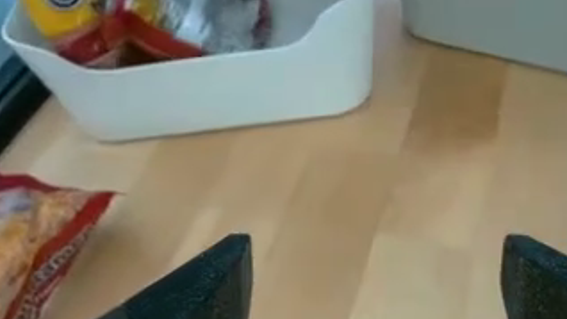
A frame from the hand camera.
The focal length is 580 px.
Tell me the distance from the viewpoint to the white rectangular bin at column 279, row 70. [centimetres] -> 30.4 cm.
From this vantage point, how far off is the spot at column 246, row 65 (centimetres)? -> The camera is 30.1 cm from the spot at column 246, row 65.
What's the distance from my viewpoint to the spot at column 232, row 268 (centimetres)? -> Depth: 9.1 cm.
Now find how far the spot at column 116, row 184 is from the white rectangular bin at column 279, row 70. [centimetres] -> About 11.3 cm.
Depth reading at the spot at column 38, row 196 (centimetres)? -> It's 28.0 cm away.
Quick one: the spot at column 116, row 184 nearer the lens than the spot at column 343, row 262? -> no
